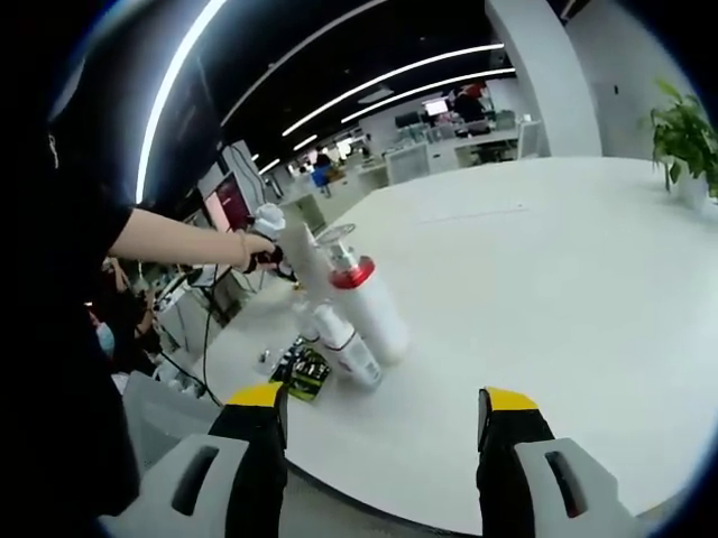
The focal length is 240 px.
### The worktop at pixel (x=561, y=291) and the dark green printed packet at pixel (x=303, y=372): distance in metres? Just the number.
0.375

### Give me the depth of the dark green printed packet at pixel (x=303, y=372). Answer in metres. Just the number.
0.307

### Distance from camera: which is greater, the worktop at pixel (x=561, y=291) or the spot at pixel (x=454, y=293)?
spot at pixel (x=454, y=293)

### Of the spot at pixel (x=451, y=128) and the spot at pixel (x=346, y=346), which is a longer way from the camera?
spot at pixel (x=451, y=128)

### What's the z-distance of the smaller white bottle at pixel (x=346, y=345) from the camera in metres? Just the number.
0.213

### Need the farther of the spot at pixel (x=440, y=94) and the spot at pixel (x=334, y=307) from the camera.
spot at pixel (x=440, y=94)

### Tell me which of the spot at pixel (x=184, y=318) and the spot at pixel (x=294, y=461) sits nearer to the lens.
spot at pixel (x=294, y=461)

